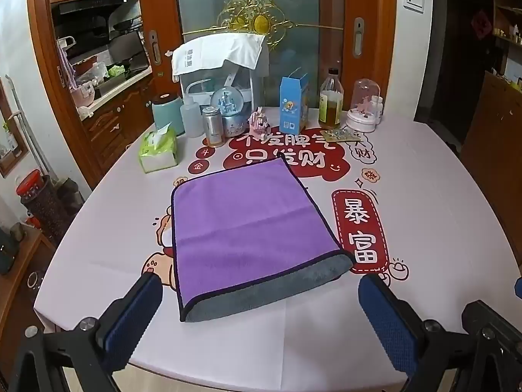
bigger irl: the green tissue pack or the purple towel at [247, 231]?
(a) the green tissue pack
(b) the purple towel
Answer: b
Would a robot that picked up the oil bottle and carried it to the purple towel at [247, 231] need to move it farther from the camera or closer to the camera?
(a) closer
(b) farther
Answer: a
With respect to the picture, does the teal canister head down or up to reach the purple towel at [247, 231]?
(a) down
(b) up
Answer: a
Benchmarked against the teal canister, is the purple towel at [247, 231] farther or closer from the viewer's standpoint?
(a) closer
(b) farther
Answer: a
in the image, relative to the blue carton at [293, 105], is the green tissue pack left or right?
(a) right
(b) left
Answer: b
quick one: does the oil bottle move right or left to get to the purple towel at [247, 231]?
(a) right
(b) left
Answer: b
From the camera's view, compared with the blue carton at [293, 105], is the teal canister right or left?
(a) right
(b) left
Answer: b
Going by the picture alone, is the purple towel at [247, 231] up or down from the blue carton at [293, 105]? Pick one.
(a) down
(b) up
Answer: a
